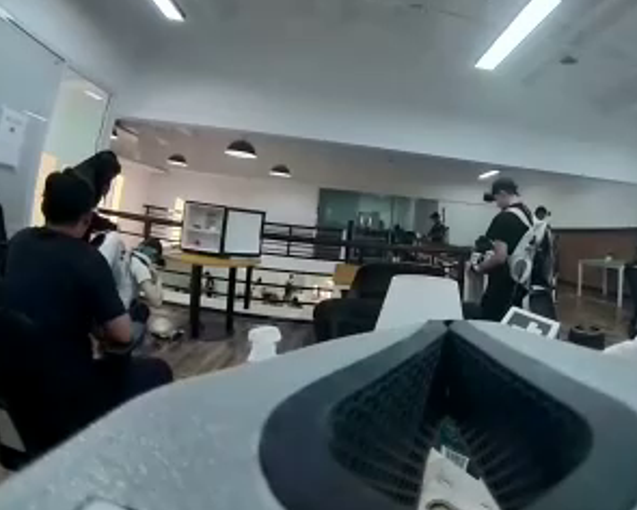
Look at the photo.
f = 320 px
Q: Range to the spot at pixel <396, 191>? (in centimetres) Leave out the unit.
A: 563
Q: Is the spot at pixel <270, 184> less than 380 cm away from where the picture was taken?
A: Nope
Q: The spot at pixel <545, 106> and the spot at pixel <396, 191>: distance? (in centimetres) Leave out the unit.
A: 293
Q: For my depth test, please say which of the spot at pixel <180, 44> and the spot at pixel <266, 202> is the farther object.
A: spot at pixel <266, 202>
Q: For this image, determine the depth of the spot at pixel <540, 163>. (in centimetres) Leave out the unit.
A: 353
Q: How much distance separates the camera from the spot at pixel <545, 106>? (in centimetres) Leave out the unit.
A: 344
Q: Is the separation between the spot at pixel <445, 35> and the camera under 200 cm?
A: Nope
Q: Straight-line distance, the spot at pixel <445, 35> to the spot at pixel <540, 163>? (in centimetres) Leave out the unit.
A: 217
